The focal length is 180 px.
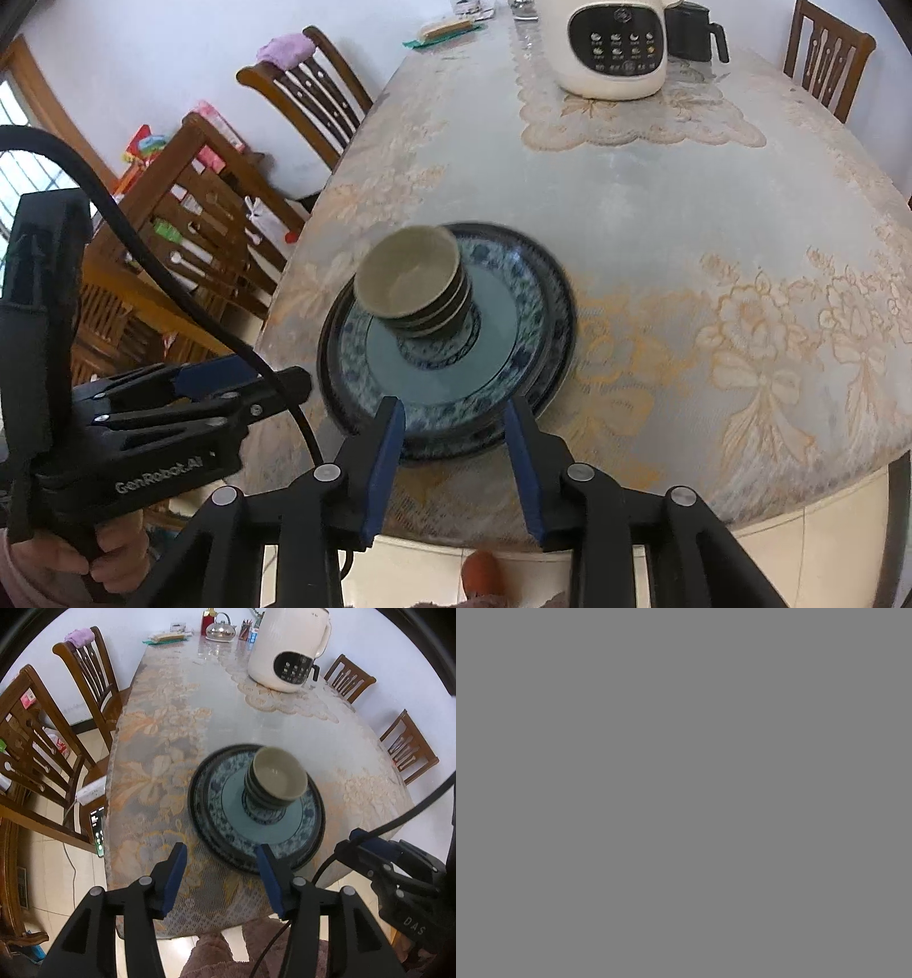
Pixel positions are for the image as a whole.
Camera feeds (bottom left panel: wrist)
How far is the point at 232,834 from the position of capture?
17.5 centimetres

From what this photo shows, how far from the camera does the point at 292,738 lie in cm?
28.9

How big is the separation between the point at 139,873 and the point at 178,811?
0.084 metres

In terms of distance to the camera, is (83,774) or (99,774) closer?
(99,774)

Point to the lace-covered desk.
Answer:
(159, 744)

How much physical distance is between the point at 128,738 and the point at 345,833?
0.371m

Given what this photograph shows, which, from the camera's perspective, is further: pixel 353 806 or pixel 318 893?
pixel 353 806

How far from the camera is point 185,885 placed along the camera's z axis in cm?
16.3

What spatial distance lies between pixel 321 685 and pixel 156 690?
648mm

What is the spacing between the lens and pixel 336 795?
0.809ft

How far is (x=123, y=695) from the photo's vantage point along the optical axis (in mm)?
778

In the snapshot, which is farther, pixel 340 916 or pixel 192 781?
pixel 192 781

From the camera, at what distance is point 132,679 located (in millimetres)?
327

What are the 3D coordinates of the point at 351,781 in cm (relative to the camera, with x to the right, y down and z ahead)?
(25.8, -4.0, 27.1)

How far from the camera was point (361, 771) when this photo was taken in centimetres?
29.4

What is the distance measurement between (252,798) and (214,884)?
97 mm

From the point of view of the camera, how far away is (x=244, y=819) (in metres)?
0.187

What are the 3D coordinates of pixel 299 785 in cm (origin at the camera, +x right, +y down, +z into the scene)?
(7.8, -1.7, 15.9)
